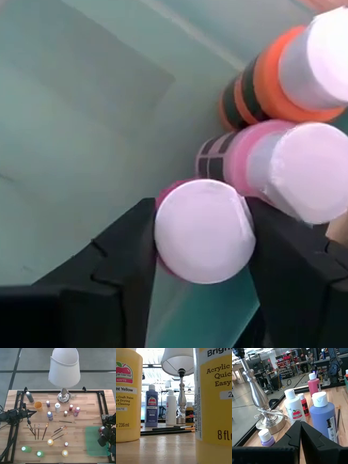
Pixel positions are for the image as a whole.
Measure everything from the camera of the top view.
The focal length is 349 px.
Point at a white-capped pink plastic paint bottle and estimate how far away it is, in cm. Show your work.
Pixel: (204, 232)
Edges: (205, 179), (205, 284)
Size in the image = 284 - 179 = 105 px
True size ~ 2.7 cm
Distance = focal length * true size / size in the image = 349 * 2.7 / 105 = 9.0 cm
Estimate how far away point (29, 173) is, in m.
0.182
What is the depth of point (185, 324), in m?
0.189
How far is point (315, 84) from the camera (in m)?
0.091
